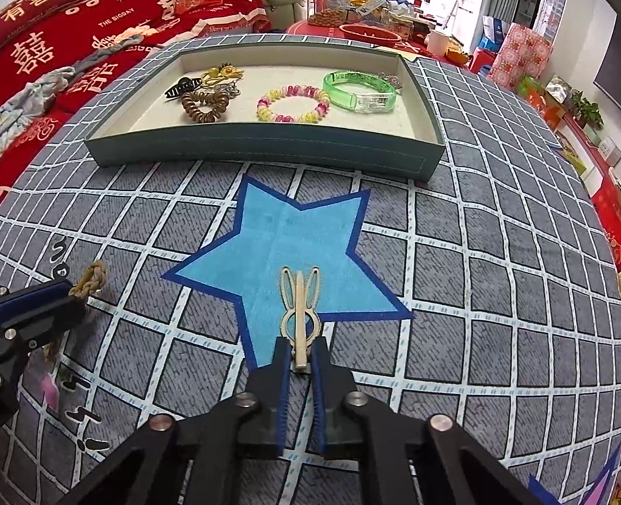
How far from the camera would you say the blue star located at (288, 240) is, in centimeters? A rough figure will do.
16 cm
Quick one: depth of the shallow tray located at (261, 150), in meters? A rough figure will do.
0.18 m
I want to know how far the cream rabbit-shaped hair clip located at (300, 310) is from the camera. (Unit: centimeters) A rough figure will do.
13 cm
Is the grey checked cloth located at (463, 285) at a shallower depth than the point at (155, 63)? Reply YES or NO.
YES
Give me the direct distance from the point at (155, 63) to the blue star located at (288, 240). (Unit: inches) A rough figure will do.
18 in
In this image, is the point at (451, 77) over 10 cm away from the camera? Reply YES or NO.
YES
